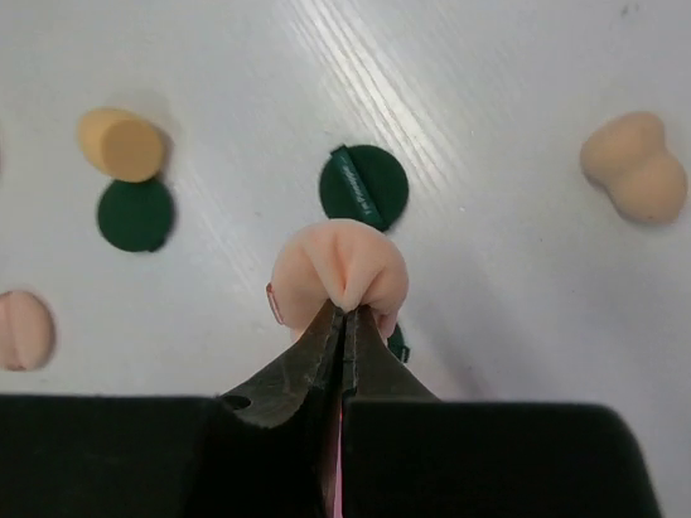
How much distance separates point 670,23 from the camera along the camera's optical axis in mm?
239

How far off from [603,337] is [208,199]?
247 millimetres

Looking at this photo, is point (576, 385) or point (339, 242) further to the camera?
point (576, 385)

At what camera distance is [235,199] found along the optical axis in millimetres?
312

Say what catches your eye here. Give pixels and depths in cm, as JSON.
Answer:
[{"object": "peach sponge", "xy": [637, 168], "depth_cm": 22.2}, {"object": "dark green disc", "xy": [363, 185], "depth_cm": 27.8}]

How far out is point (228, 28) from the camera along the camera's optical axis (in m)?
0.30

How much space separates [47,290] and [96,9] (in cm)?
19.5

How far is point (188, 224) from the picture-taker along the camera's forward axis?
32.3 cm

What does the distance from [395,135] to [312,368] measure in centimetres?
21.3

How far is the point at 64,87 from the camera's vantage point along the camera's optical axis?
33.7cm

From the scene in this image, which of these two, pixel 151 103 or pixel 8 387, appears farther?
pixel 8 387

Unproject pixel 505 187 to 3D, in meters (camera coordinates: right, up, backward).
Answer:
(0.088, 0.040, -0.269)

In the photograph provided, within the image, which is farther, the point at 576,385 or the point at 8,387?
the point at 8,387

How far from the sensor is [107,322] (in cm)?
34.8

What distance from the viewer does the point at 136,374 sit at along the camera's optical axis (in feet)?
1.14

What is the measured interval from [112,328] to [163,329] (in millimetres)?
40

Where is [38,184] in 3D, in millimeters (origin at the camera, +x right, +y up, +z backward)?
(-214, 52, -351)

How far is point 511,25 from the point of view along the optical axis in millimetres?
259
